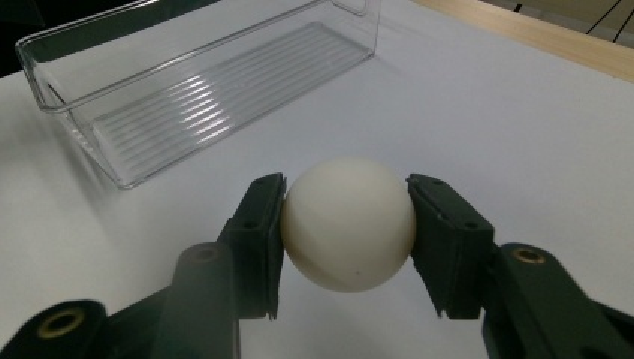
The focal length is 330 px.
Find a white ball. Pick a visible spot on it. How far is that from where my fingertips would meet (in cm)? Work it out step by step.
Where the fingertips would meet: pixel (342, 198), depth ~ 11.2 cm
White ball: pixel (346, 220), depth ~ 8.4 cm
Forward = object depth - fingertip depth = 8.4 - 11.2 = -2.8 cm
Right of the fingertips ~ -0.1 cm
Down from the fingertips ~ 0.4 cm
Straight-line distance = sqrt(forward**2 + right**2 + down**2) = sqrt((-2.8)**2 + (-0.1)**2 + 0.4**2) = 2.8 cm
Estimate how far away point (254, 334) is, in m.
0.16
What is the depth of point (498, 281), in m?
0.07
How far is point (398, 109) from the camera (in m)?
0.26
